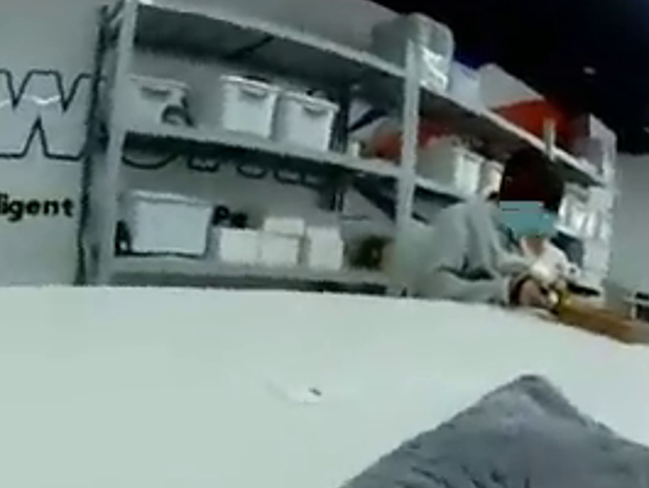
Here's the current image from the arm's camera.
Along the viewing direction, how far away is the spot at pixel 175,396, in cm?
around 35.6 centimeters

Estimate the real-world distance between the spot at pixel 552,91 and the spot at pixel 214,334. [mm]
around 5144 millimeters

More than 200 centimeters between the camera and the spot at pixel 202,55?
yes

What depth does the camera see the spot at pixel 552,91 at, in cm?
around 474.7 centimeters

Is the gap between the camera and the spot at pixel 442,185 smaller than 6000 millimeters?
yes

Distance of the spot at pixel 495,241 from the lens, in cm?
around 170.0 centimeters

